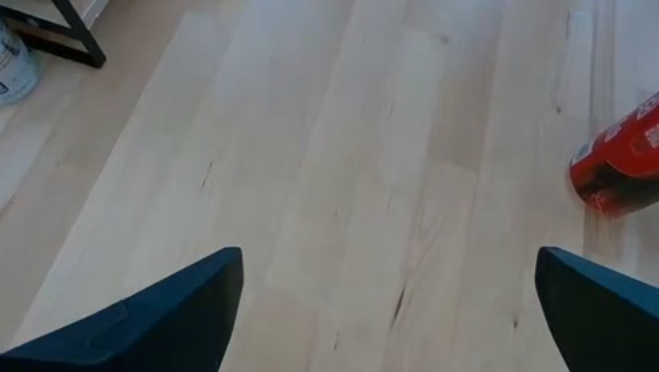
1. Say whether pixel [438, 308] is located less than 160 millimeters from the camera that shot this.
no
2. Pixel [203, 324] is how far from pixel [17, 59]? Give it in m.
roughly 0.329 meters
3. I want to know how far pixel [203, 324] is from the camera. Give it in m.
roughly 0.085 meters
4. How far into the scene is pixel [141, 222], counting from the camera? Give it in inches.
roughly 12.4 inches
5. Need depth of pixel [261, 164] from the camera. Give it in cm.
roughly 33.8 centimeters
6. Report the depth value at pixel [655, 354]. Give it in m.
roughly 0.067 meters
